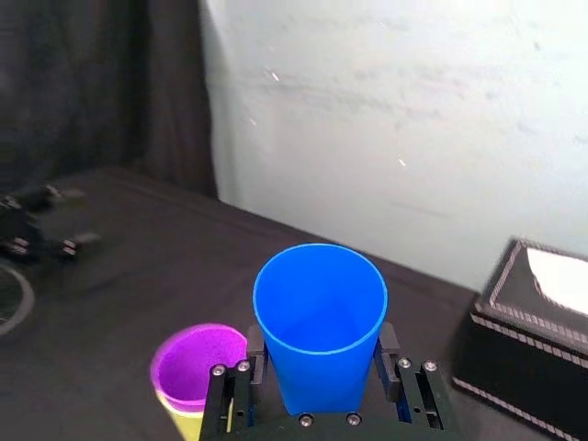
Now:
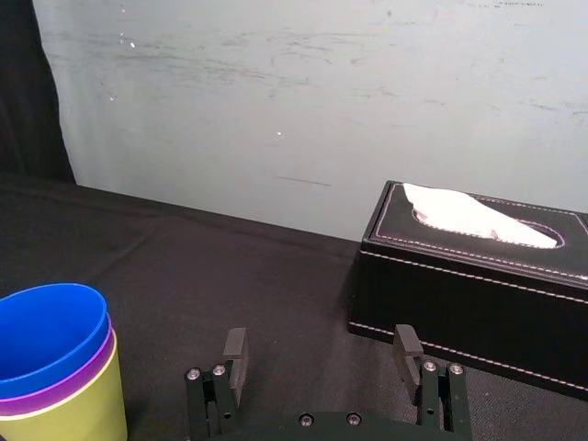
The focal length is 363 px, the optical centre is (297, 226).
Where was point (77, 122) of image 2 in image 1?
[223, 141]
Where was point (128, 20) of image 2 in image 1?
[274, 56]
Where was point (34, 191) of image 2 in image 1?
[189, 205]
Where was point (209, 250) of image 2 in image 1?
hidden
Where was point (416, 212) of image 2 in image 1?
[539, 283]
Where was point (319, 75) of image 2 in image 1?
[449, 109]
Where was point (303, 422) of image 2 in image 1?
on the gripper
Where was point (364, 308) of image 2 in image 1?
[469, 369]
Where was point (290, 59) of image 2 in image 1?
[421, 92]
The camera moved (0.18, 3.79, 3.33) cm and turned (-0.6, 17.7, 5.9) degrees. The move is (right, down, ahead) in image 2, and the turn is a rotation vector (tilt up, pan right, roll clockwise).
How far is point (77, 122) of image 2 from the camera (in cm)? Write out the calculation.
Match in image 1: (223, 141)
Lens distortion: small
With the camera's turn undone = (223, 141) rotated by (0.6, -17.7, -5.9) degrees = (83, 141)
Shift in y = 141 - 122 = 19 px
Pixels from centre = 141 - 226 = -85 px
Depth = (focal length * move down - pixels from centre * move ahead) / shift = (363 * 3.79 - (-85) * 3.33) / 19 = (1375.77 - (-283.05)) / 19 = 1658.82 / 19 = 87.3 cm
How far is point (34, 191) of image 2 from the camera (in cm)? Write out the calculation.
Match in image 1: (189, 205)
Lens distortion: small
With the camera's turn undone = (189, 205) rotated by (0.6, -17.7, -5.9) degrees = (48, 217)
Shift in y = 217 - 191 = 26 px
Pixels from centre = 217 - 226 = -9 px
Depth = (focal length * move down - pixels from centre * move ahead) / shift = (363 * 3.79 - (-9) * 3.33) / 26 = (1375.77 - (-29.97)) / 26 = 1405.74 / 26 = 54.1 cm
